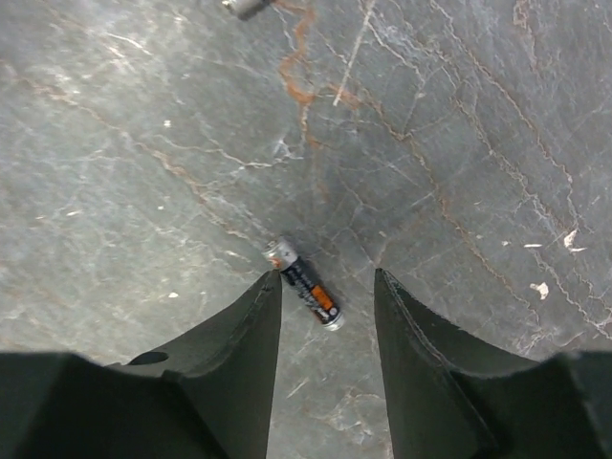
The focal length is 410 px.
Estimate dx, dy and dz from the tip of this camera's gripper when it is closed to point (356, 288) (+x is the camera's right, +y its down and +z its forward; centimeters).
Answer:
(1.2, 0.6, 1.7)

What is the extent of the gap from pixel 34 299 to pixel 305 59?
0.129 meters

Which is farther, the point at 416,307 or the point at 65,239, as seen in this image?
the point at 65,239

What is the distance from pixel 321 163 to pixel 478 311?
0.312 ft

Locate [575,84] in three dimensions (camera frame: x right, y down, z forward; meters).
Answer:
(0.103, -0.056, 0.151)

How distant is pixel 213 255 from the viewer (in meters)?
0.156

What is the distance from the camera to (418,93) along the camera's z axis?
0.146 meters

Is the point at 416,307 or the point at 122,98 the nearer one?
the point at 416,307

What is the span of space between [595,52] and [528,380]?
163mm

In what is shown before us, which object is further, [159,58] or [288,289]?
[288,289]

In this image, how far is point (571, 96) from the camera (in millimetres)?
152

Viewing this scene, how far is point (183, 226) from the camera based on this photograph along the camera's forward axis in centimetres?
15.2

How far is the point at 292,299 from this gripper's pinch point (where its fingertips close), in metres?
0.023

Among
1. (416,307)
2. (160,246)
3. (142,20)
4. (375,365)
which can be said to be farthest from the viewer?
(375,365)

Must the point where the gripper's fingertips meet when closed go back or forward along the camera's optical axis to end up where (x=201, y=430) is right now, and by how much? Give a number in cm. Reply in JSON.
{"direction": "back", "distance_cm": 9.0}

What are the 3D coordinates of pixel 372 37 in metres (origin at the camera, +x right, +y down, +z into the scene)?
(0.023, -0.065, 0.139)

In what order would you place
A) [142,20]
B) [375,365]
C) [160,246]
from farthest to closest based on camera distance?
1. [375,365]
2. [160,246]
3. [142,20]

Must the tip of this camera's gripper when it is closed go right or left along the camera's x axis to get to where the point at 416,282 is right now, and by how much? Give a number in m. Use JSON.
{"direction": "right", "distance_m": 0.038}

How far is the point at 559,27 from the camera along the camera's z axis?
0.144m

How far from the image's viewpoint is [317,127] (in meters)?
0.146

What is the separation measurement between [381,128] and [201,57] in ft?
0.214

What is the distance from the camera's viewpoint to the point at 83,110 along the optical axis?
0.137 meters

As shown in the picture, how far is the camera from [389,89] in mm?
145

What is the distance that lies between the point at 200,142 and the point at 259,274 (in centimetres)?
5.3

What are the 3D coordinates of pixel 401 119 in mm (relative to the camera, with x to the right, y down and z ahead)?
(35, -40, 148)

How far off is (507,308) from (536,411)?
157 millimetres

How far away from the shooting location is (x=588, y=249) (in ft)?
0.567
